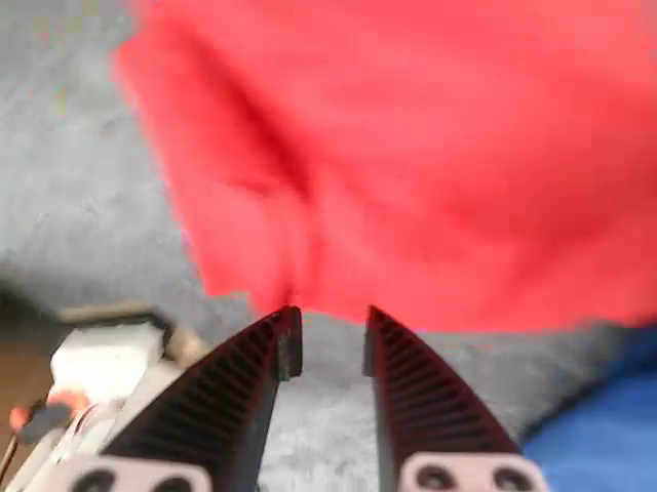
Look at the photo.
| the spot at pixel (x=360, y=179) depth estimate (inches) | 6.7 |
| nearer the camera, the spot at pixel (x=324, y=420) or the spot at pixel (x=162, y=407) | spot at pixel (x=162, y=407) |
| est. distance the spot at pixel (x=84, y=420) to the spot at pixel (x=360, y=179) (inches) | 7.6 |
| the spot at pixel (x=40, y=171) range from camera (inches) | 7.5 |
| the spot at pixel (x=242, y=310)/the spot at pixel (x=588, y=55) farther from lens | spot at pixel (x=242, y=310) |
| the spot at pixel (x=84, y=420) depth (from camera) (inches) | 9.4 |
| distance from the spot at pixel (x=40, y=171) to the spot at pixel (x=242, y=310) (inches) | 4.0 |
